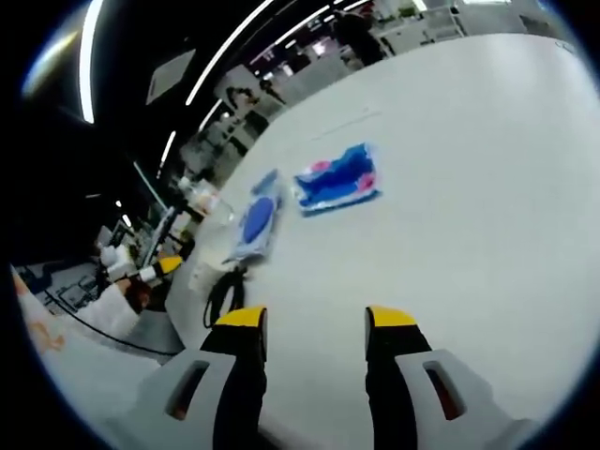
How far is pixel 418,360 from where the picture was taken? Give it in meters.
0.051 meters
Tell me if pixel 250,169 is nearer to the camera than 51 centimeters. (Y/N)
N
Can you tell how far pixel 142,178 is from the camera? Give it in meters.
0.527 meters
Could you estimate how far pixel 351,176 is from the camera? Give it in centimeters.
26.9 centimeters
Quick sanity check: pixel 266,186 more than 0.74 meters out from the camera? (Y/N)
N
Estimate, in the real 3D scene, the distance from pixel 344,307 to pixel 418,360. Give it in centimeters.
12.9 centimeters
